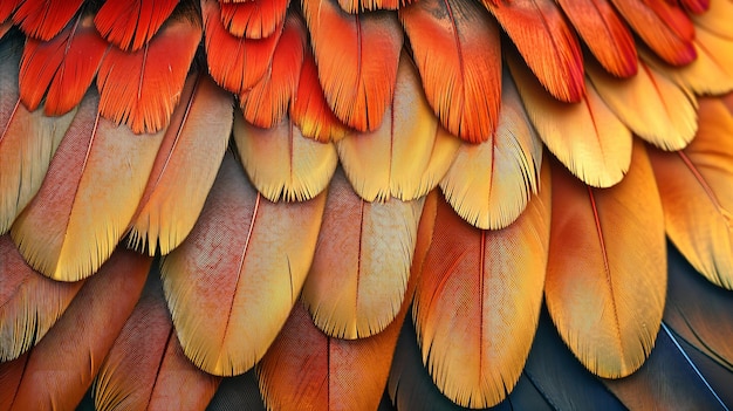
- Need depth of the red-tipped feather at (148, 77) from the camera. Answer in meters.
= 0.235
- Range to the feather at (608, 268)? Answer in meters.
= 0.241
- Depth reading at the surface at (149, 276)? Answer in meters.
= 0.236
